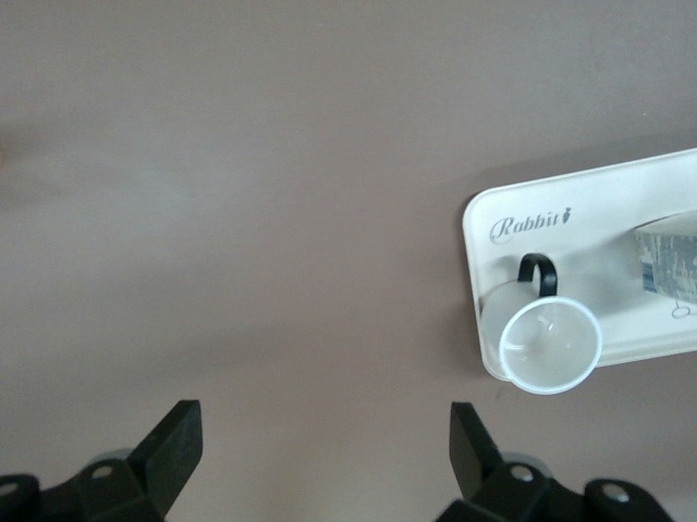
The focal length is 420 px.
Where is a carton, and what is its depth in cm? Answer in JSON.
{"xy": [667, 261], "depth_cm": 39.6}
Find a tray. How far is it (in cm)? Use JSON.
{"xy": [512, 216], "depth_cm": 45.0}
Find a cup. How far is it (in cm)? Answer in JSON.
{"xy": [550, 346], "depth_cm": 46.8}
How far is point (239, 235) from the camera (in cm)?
46.8
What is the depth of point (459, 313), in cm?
47.9
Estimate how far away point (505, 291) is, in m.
0.45
